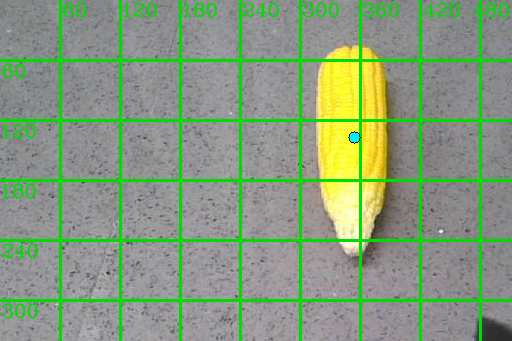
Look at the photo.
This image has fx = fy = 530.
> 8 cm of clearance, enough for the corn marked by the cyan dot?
Yes.
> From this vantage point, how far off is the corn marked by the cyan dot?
34.5 cm.
